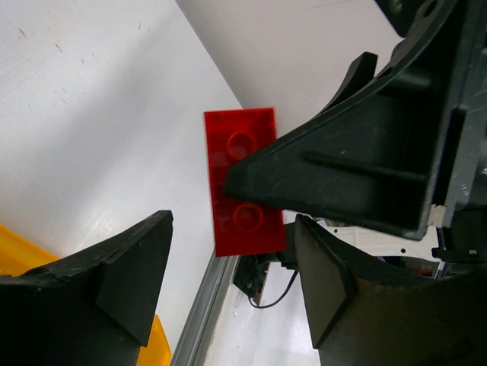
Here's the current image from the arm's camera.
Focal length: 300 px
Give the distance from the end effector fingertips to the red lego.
20 millimetres
